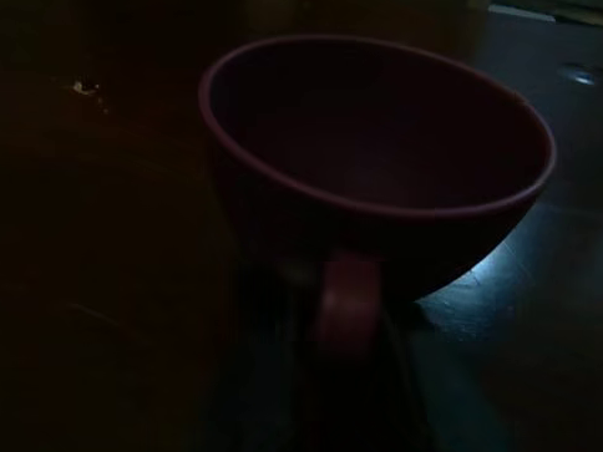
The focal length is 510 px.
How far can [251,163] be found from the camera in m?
0.098

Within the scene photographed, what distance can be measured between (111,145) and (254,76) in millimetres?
101

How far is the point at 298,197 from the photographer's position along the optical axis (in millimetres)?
94

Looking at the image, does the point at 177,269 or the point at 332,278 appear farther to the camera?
the point at 177,269

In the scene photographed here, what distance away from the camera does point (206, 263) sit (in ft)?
0.549

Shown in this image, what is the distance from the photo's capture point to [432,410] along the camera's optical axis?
73 mm

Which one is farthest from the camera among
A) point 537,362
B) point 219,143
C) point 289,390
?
point 537,362

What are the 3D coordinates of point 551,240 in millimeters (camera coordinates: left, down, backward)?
(-99, 6, -207)

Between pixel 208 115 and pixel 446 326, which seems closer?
pixel 208 115

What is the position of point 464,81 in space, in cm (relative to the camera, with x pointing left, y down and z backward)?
(-4.9, -4.3, -15.6)

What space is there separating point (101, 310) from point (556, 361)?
0.138 metres

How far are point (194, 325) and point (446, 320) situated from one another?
80mm

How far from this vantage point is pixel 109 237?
0.562 ft

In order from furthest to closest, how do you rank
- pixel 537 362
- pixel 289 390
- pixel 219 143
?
1. pixel 537 362
2. pixel 219 143
3. pixel 289 390

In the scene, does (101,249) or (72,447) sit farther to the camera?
(101,249)

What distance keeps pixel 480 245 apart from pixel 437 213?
0.059 ft

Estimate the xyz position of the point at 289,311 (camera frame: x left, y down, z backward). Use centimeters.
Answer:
(0.2, 1.6, -9.6)

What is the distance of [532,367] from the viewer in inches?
6.06

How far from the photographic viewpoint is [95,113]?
0.781ft

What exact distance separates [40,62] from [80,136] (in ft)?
0.289

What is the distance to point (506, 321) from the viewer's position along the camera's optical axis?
0.550ft

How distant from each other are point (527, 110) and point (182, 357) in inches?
4.48

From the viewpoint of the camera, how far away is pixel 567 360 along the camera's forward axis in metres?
0.158
